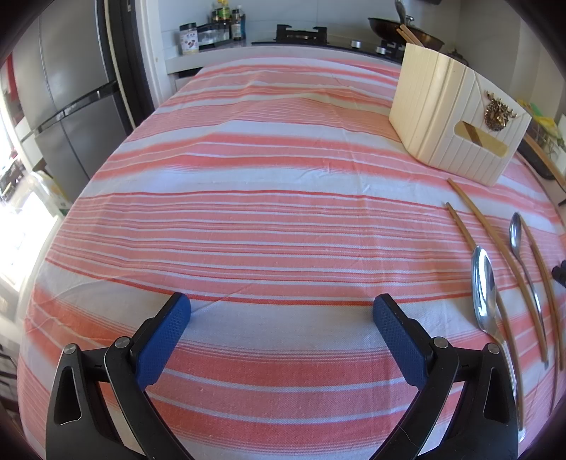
point [432, 237] range from camera (centimeters) = 13.5
foreground pick, point [172, 290] vs point [136, 141] = point [172, 290]
point [172, 290] to point [131, 95] dist (centimeters) = 69.3
